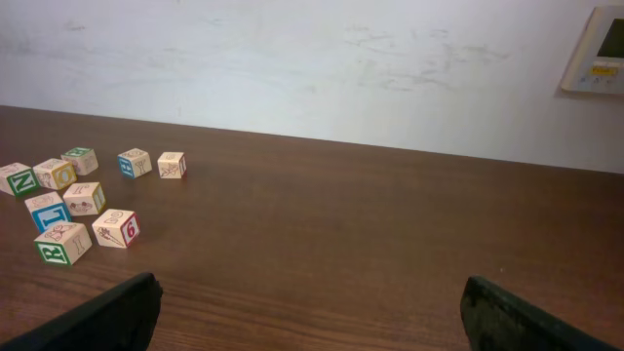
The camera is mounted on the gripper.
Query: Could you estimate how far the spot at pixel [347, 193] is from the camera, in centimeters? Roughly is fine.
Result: 46 cm.
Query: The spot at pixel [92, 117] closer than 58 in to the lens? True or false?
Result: True.
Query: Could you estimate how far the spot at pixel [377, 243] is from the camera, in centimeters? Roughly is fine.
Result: 37 cm.
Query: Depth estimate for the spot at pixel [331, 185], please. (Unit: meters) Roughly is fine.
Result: 0.48 m.
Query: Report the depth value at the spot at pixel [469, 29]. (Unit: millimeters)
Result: 499 mm.
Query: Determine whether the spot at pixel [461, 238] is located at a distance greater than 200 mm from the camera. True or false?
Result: True.
